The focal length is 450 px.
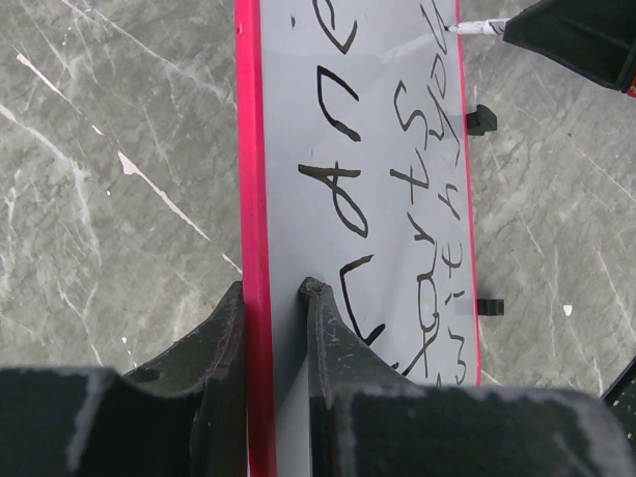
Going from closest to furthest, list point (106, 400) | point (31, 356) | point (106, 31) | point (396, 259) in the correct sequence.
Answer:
1. point (106, 400)
2. point (396, 259)
3. point (31, 356)
4. point (106, 31)

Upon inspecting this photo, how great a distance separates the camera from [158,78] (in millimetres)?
358

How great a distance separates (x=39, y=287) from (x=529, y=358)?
0.401 metres

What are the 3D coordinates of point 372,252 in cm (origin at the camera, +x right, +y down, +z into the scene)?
(2.3, 0.6, 19.3)

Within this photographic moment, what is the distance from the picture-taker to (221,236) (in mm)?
356

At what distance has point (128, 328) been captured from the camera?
1.124 ft

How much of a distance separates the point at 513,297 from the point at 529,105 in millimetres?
168

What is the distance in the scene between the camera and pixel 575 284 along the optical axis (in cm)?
39.2

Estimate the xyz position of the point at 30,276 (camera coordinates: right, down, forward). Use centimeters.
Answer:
(-22.1, 2.9, 33.6)

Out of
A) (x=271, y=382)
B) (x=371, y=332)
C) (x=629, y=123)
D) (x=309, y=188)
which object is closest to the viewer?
(x=271, y=382)

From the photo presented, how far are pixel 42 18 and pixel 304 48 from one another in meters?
0.312

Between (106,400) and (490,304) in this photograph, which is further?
(490,304)

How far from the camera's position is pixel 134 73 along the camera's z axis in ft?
1.165

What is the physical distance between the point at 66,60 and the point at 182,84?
0.092 metres

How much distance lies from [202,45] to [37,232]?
19.9cm

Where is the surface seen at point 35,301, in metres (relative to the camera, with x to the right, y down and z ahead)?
(-0.217, 0.048, 0.335)

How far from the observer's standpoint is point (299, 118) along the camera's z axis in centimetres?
14.8

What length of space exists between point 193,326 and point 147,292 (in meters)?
0.044

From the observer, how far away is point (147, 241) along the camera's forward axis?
349mm

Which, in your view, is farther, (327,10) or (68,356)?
(68,356)

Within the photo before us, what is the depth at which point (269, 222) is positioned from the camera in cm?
12.9

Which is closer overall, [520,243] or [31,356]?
[31,356]

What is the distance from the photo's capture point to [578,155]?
40.0cm
